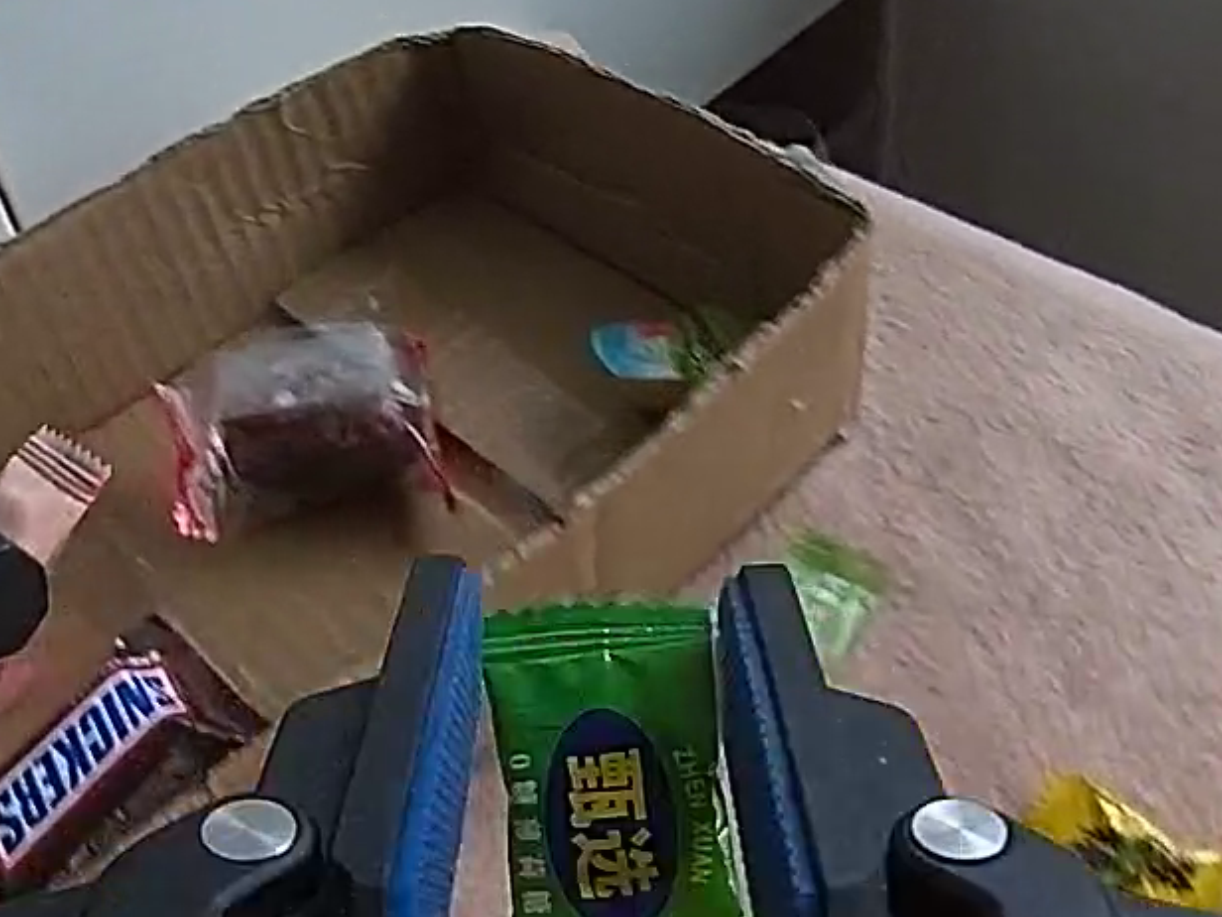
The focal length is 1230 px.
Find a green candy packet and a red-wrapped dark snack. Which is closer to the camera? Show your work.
Green candy packet: at (604, 703), depth: about 11.3 cm
Red-wrapped dark snack: at (296, 417), depth: about 27.9 cm
Comparison: 11.3 < 27.9
Answer: green candy packet
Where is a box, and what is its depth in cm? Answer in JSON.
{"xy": [483, 193], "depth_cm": 38.8}
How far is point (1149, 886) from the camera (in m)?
0.196
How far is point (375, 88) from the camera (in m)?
0.359
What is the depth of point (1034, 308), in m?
0.329
